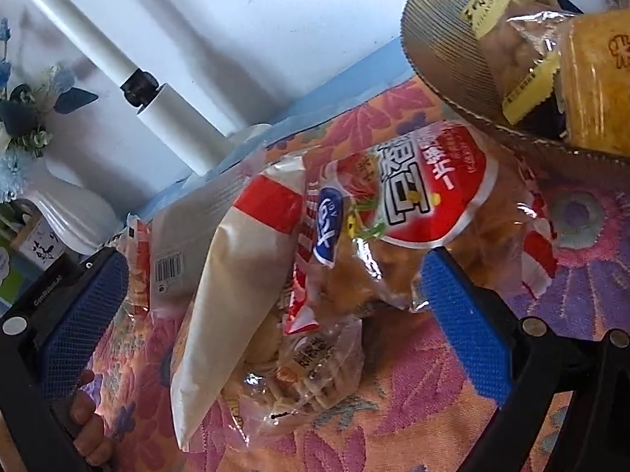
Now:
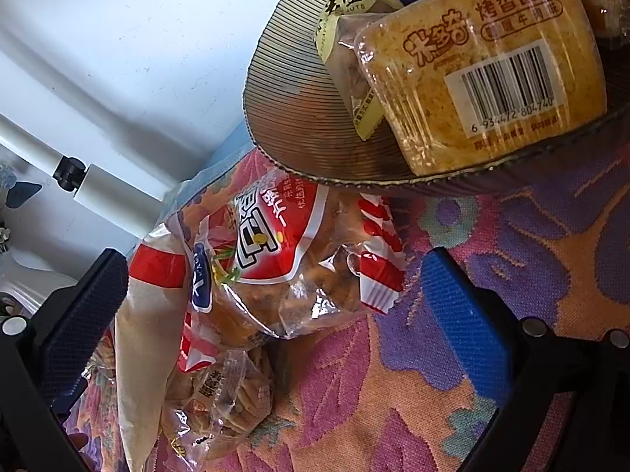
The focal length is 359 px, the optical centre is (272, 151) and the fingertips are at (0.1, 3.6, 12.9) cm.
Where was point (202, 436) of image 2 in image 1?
[281, 411]
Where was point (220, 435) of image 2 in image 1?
[297, 411]
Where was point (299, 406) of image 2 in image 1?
[388, 388]
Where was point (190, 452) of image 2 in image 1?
[247, 424]
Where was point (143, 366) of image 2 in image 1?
[228, 320]
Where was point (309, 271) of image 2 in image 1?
[464, 242]
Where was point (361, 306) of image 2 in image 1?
[516, 286]
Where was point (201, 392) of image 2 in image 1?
[296, 360]
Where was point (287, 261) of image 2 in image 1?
[443, 227]
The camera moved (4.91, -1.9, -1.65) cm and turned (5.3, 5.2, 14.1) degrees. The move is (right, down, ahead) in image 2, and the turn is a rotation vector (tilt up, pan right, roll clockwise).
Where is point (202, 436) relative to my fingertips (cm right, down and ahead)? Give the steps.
In image 1: (281, 411)
Lens distortion: too large to triangulate
Depth by eye ≈ 11.9 cm
Right of the camera ≈ -3.1 cm
Down from the camera ≈ 12.6 cm
From the fingertips = (right, down, depth) - fingertips = (-3.1, 12.6, 11.9) - (0.1, 3.6, 12.9) = (-3.2, 9.0, -1.0) cm
Would closing now pinch that exact spot? no
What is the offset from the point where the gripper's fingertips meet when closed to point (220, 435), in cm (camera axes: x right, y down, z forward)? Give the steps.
In image 1: (297, 411)
Lens distortion: too large to triangulate
Depth by eye ≈ 12.2 cm
Right of the camera ≈ -2.3 cm
Down from the camera ≈ 12.7 cm
From the fingertips = (right, down, depth) - fingertips = (-2.3, 12.7, 12.2) - (0.1, 3.6, 12.9) = (-2.4, 9.1, -0.7) cm
Would closing now pinch that exact spot? no
